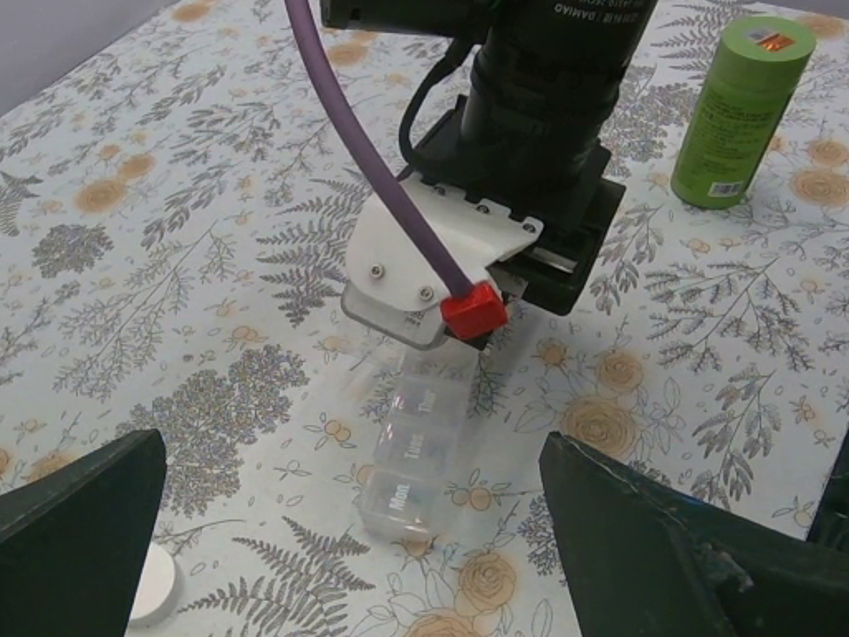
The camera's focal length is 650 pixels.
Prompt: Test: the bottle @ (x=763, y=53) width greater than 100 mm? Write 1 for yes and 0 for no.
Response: 0

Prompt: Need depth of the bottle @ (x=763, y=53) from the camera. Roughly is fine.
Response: about 36 cm

